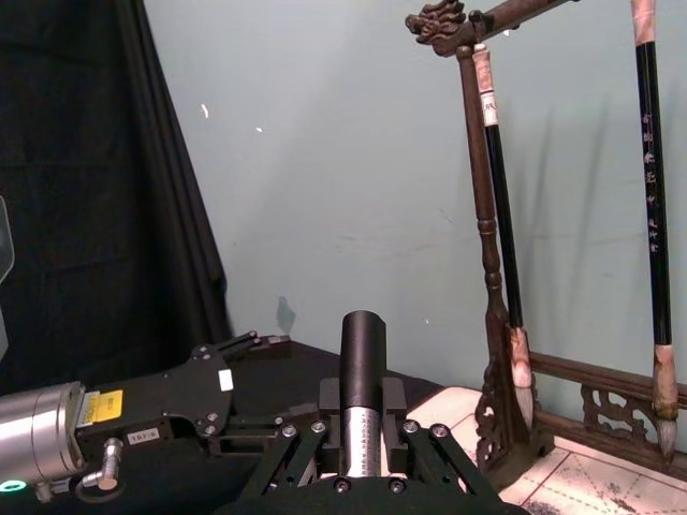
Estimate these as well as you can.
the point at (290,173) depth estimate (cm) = 65.1
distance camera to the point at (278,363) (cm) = 67.3
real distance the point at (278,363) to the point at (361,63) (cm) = 45.2
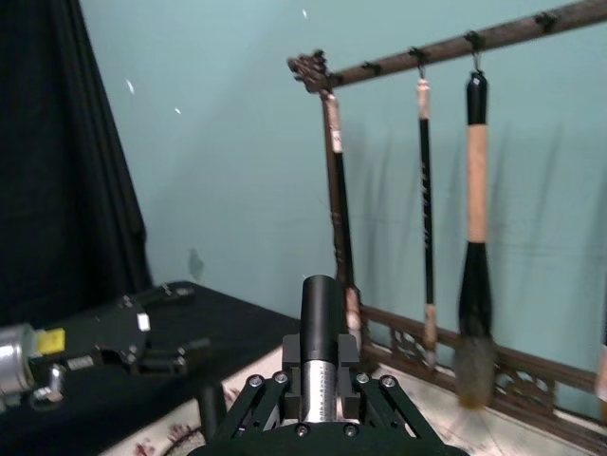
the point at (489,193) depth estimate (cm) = 37.4
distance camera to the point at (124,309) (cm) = 37.0
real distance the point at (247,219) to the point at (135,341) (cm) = 34.8
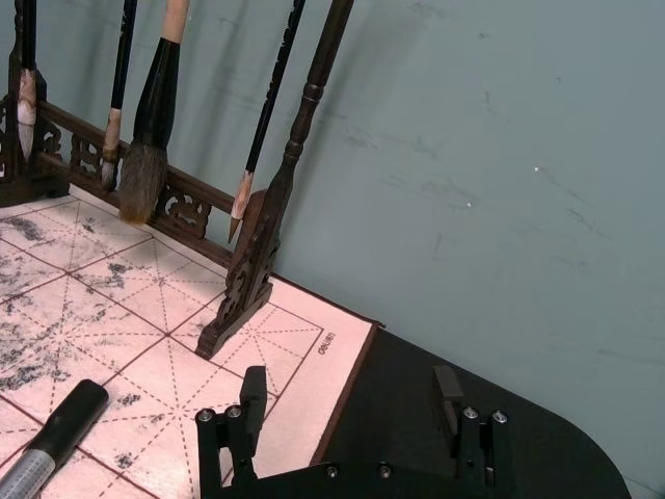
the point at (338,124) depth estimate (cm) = 38.4
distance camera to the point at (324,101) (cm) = 38.0
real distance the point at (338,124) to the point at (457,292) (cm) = 20.2
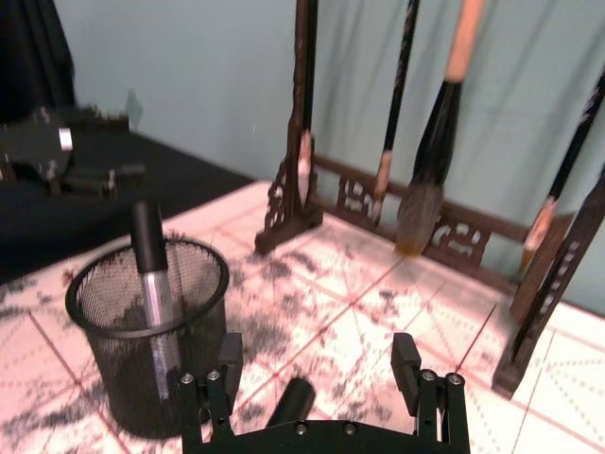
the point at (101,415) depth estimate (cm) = 24.2
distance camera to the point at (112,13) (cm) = 65.1
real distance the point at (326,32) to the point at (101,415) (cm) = 42.3
